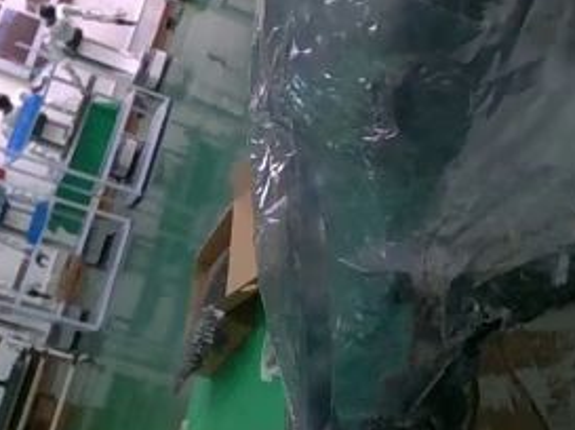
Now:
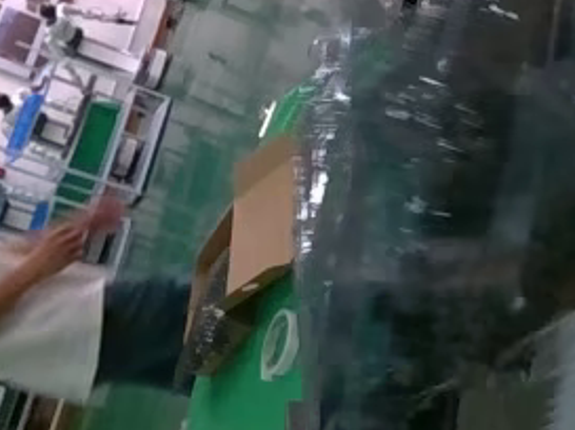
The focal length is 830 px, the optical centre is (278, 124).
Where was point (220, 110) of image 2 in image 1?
[219, 111]
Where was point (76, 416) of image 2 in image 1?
[76, 416]
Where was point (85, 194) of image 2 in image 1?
[84, 195]
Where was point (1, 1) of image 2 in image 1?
[0, 1]
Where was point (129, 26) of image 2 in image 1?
[128, 26]
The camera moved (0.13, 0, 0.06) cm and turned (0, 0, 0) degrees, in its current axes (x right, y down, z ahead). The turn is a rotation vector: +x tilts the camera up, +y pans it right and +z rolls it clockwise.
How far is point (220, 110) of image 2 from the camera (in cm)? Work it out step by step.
Match in image 1: (219, 111)
Lens distortion: small
With the camera's turn undone = (219, 111) rotated by (0, 0, 0) degrees = (219, 111)
Parallax in x = 219 - 220 = -1 px, too small to triangulate
Estimated depth ≈ 546.1 cm
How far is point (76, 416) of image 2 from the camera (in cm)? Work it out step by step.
Match in image 1: (76, 416)
Lens distortion: small
With the camera's turn undone = (76, 416) rotated by (0, 0, 0) degrees = (76, 416)
Parallax in x = 76 - 76 = 0 px, too small to triangulate
Estimated depth ≈ 621.4 cm
